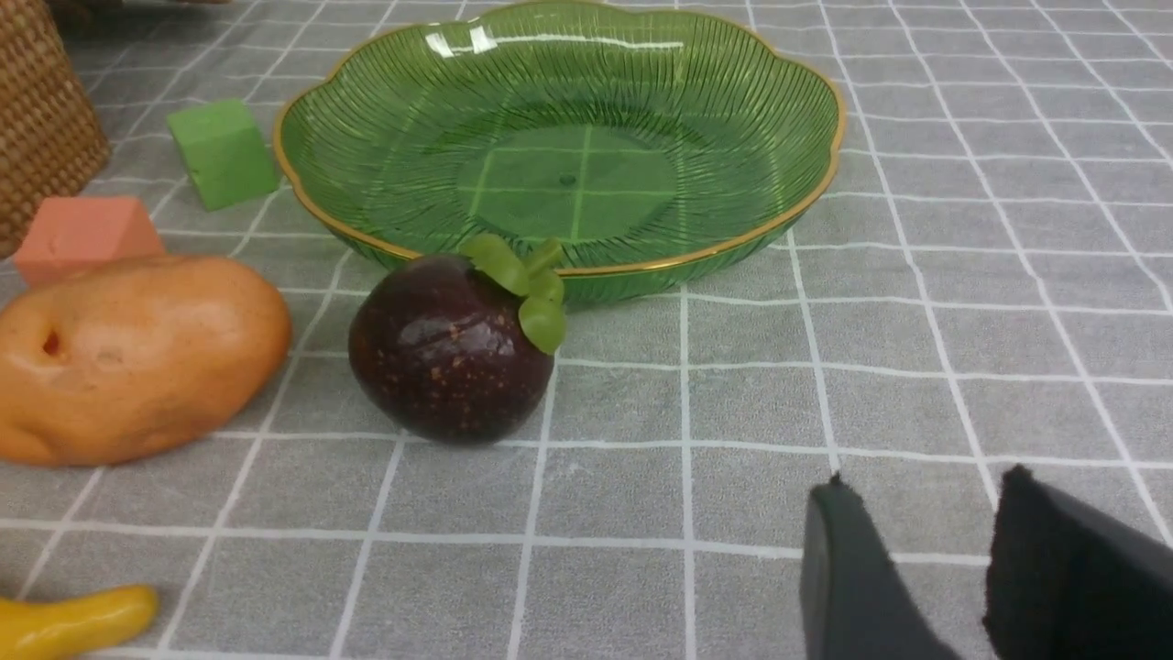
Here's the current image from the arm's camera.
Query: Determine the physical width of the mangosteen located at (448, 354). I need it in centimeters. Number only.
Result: 6
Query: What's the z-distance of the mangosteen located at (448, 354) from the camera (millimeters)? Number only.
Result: 247
